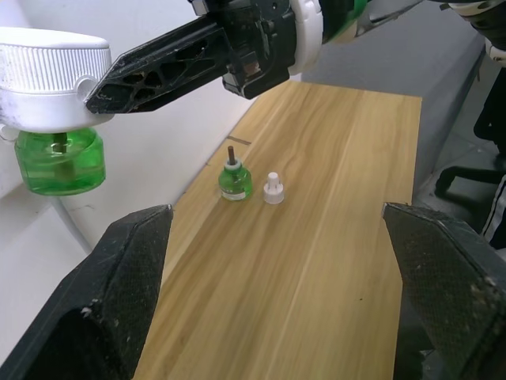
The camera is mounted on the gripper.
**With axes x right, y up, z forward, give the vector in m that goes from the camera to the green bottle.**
(-0.022, 0.009, 0.417)

